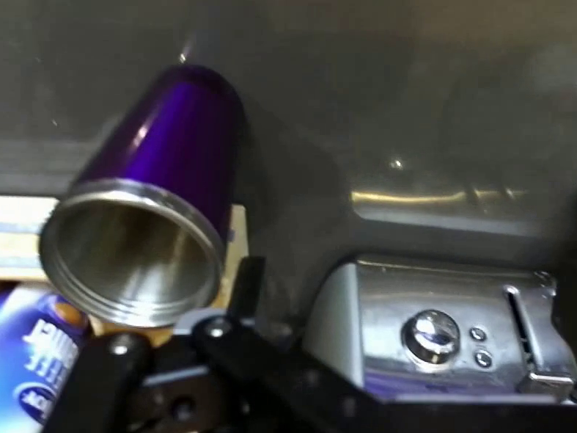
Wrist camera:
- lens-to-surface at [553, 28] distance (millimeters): 323
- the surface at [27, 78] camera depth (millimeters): 371
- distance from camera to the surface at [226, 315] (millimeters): 120
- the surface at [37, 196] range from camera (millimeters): 431
